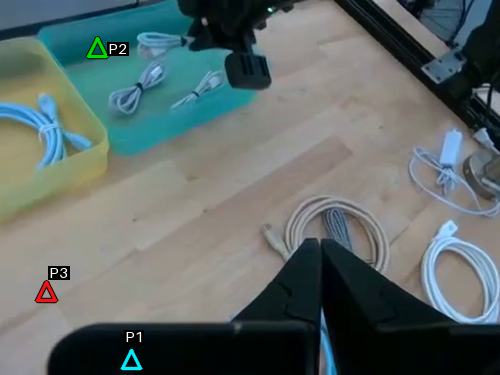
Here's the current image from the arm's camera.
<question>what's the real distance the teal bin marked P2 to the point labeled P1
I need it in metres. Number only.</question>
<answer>0.564</answer>
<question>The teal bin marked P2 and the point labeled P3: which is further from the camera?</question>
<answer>teal bin marked P2</answer>
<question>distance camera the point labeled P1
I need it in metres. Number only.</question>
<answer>0.037</answer>
